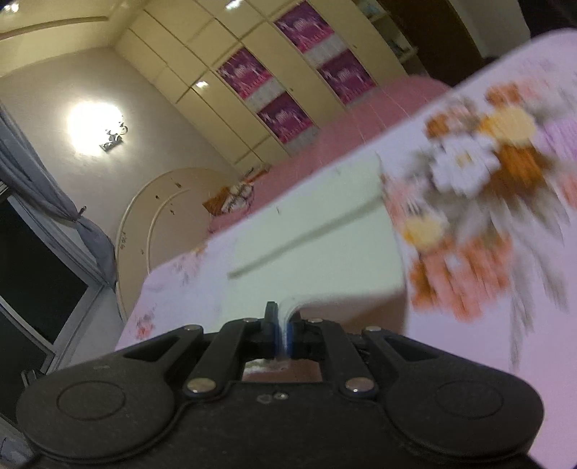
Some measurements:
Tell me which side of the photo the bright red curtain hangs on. The curtain hangs on the left, but it is greyish-blue rather than bright red.
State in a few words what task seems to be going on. Folding a cloth on a bed
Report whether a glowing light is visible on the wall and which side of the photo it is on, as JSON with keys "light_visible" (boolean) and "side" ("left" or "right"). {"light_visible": true, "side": "left"}
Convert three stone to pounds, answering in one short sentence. Three stone is 42 pounds.
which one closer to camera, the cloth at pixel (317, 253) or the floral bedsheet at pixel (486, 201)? The floral bedsheet.
